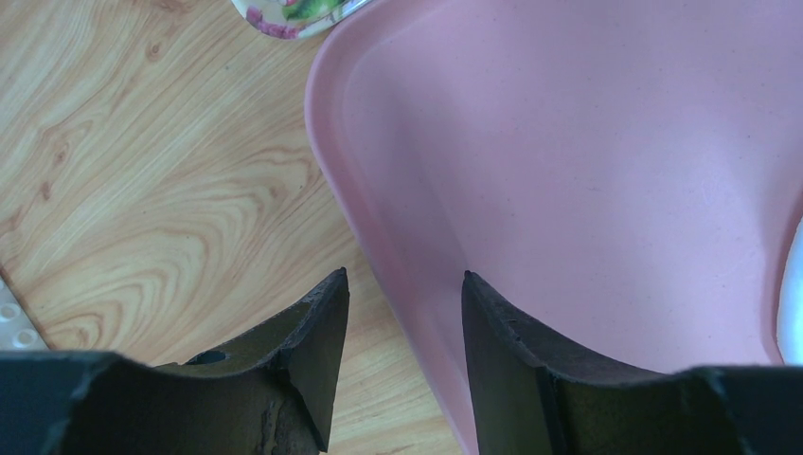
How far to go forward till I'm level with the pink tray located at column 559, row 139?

2.6 centimeters

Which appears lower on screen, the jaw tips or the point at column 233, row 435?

the point at column 233, row 435

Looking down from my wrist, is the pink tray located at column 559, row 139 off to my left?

nope

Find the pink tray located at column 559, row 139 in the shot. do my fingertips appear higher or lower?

lower

